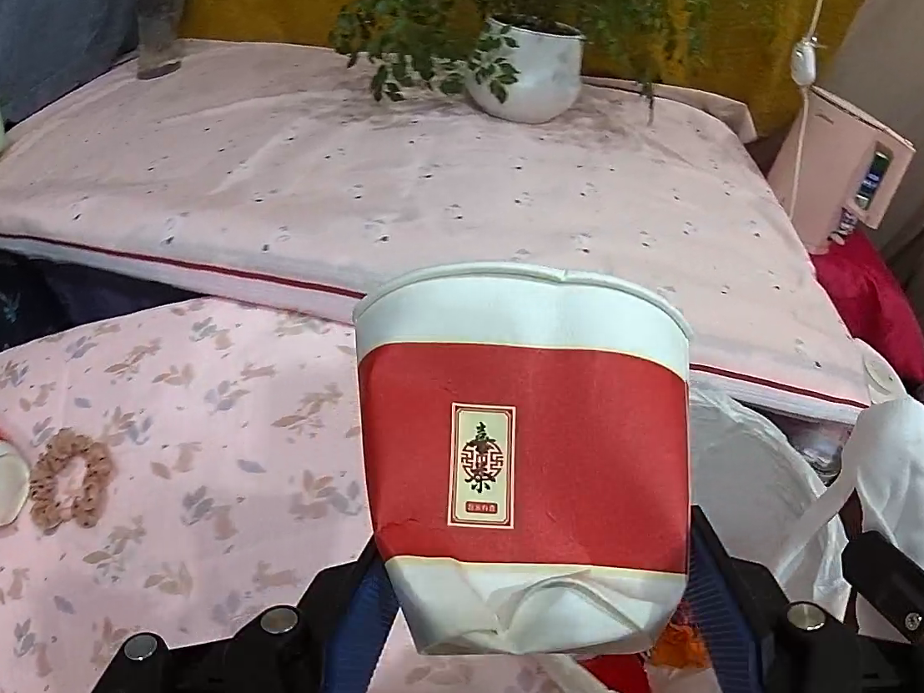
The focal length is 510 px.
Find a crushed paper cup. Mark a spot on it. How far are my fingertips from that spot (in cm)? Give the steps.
Where the fingertips would meet: at (537, 515), depth ~ 13.1 cm
Crushed paper cup: at (525, 399), depth ~ 10.9 cm
Forward = object depth - fingertip depth = 10.9 - 13.1 = -2.2 cm
Right of the fingertips ~ -0.3 cm
Down from the fingertips ~ -3.1 cm
Total distance = sqrt(forward**2 + right**2 + down**2) = sqrt((-2.2)**2 + (-0.3)**2 + (-3.1)**2) = 3.8 cm
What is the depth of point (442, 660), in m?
0.232
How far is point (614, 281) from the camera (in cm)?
12.1
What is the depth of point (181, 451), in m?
0.271
